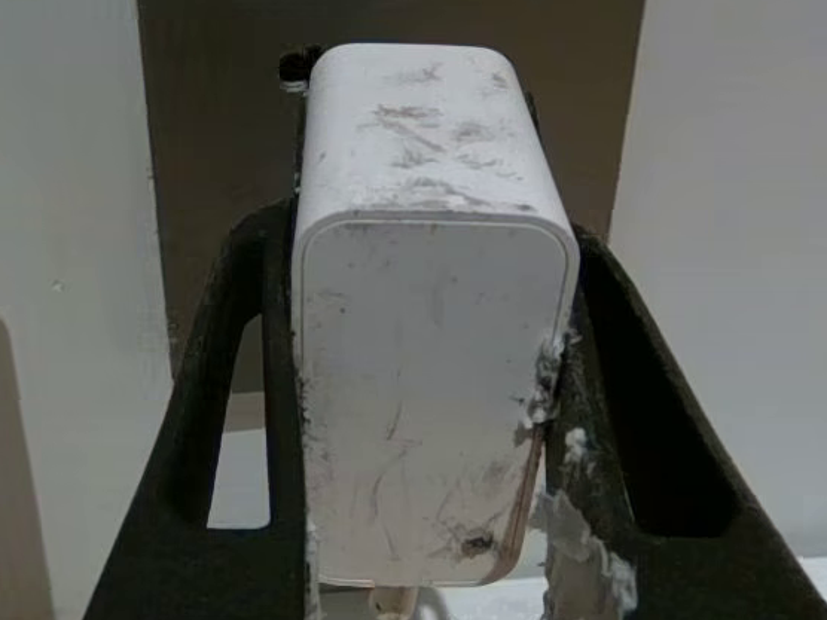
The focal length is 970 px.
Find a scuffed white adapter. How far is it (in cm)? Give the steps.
Pixel: (436, 249)
Opposite edges: (295, 312), (567, 319)
Span in pixels = √((567 − 295)² + (319 − 312)²) = 272 px
True span ≈ 2.9 cm
Distance from the camera = focal length × true span ÷ span in pixels = 970 × 2.9 ÷ 272 = 10.3 cm
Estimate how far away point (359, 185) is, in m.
0.101
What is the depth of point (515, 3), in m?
0.157
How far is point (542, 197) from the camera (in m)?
0.101
